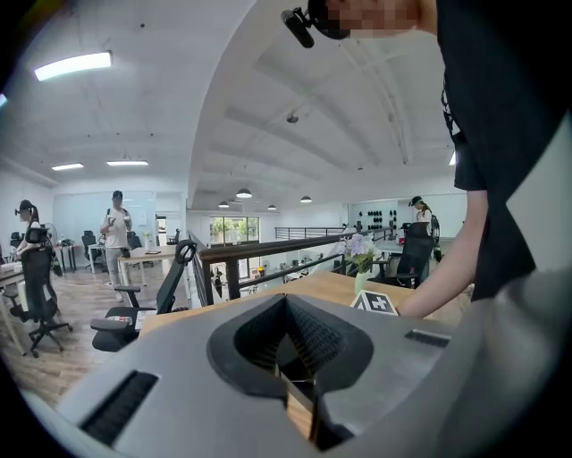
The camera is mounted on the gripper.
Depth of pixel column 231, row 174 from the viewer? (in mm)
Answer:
around 5152 millimetres
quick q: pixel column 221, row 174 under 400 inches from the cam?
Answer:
yes
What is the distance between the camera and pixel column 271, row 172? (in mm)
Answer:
around 5655 millimetres
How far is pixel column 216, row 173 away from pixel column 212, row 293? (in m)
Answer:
around 5.575 metres
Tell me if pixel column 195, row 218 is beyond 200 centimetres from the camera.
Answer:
yes
